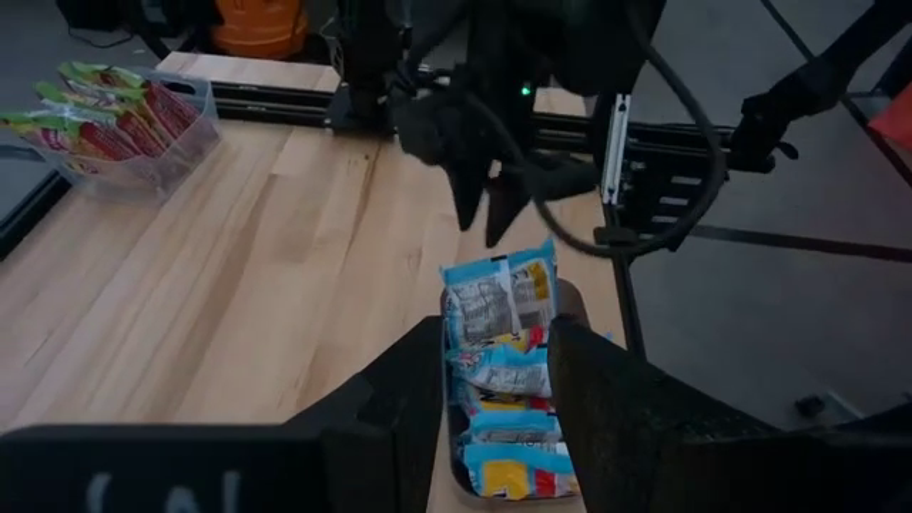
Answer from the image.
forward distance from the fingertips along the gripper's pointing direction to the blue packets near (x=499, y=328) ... 31.1 cm.
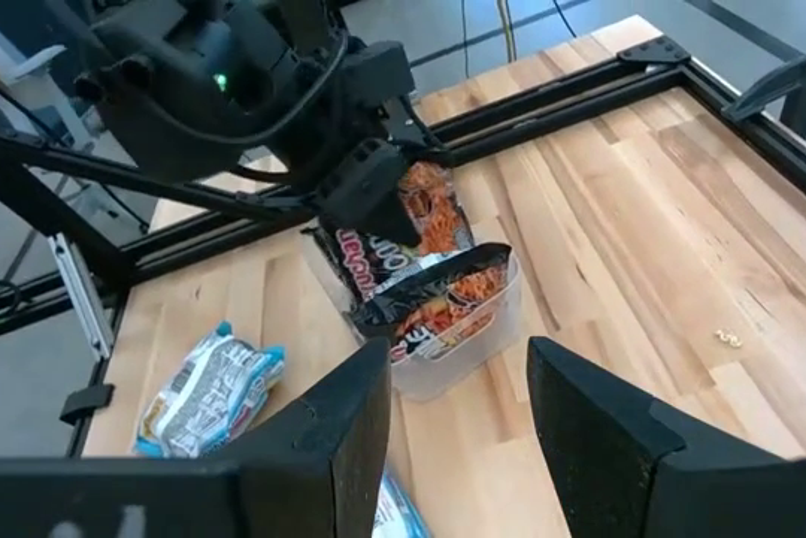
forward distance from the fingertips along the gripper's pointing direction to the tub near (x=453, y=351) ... 22.5 cm.
